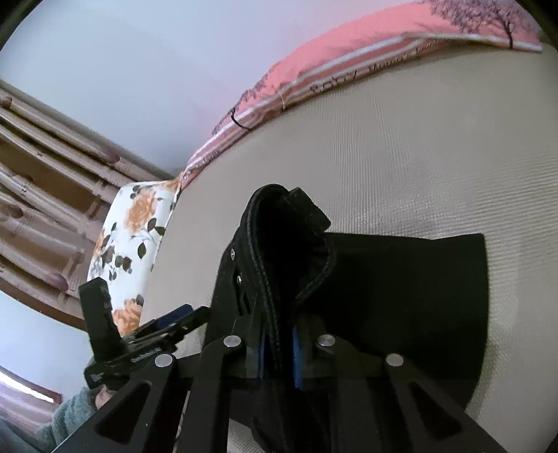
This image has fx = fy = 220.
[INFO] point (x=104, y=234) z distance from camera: 28 inches
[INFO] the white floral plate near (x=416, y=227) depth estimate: not visible
